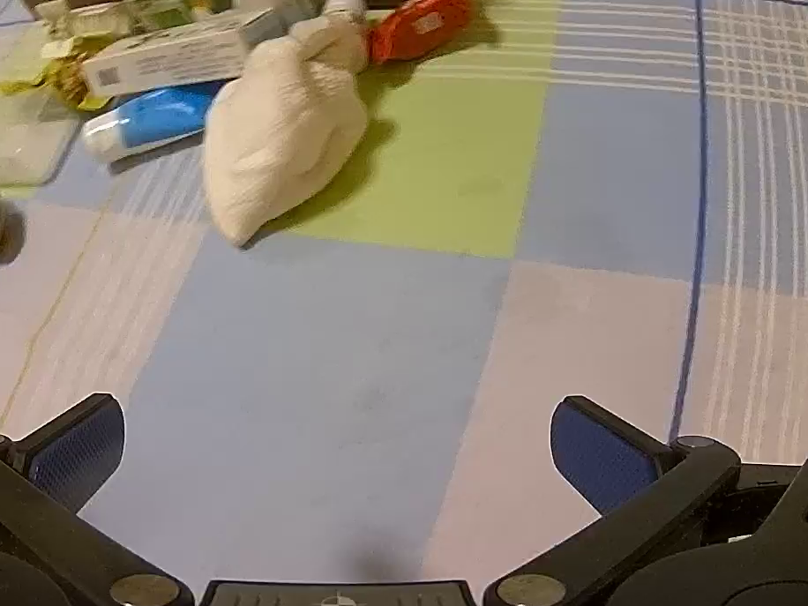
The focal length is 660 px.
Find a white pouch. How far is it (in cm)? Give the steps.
Pixel: (282, 132)
Opposite edges: (248, 59), (335, 175)
Size in the image = sqrt((335 - 248)**2 + (175 - 59)**2) = 145 px
True size ~ 6.6 cm
Depth = focal length * true size / size in the image = 660 * 6.6 / 145 = 30.0 cm
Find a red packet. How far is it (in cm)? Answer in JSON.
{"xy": [419, 22], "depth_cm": 31.4}
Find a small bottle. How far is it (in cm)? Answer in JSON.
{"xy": [346, 4], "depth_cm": 33.9}
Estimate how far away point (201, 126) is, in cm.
34.7
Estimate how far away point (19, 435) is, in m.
0.293
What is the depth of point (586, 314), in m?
0.237
